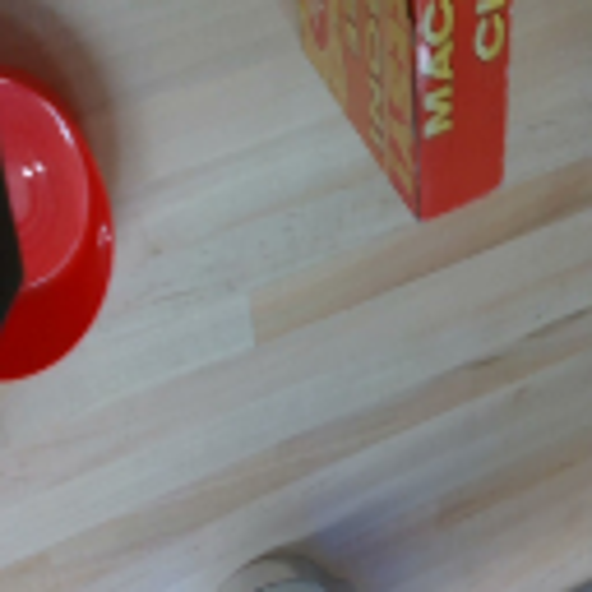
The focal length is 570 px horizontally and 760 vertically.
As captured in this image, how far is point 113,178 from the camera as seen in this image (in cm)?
33.9

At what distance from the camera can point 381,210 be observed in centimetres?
39.7

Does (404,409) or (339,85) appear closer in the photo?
(339,85)

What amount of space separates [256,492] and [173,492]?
66mm

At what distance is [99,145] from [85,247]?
4.5 centimetres

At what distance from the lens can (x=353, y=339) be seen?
1.415 feet

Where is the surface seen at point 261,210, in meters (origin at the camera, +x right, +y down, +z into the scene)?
(-0.023, -0.041, 0.372)

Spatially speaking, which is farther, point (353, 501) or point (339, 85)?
point (353, 501)

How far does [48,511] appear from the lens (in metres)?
0.410

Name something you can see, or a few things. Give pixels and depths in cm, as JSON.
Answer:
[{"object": "box", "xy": [409, 94], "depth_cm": 20.5}, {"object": "red bowl", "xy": [48, 219], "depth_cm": 33.4}]

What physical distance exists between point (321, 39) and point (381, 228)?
0.441 feet

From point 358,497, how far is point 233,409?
0.140 metres

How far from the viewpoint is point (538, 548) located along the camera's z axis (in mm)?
599

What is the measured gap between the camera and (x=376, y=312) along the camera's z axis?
1.404 ft

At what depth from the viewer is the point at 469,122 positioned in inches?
8.20

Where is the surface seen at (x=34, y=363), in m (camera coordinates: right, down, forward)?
(-0.145, 0.028, 0.319)

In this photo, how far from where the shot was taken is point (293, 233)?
384 millimetres

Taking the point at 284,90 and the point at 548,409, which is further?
the point at 548,409
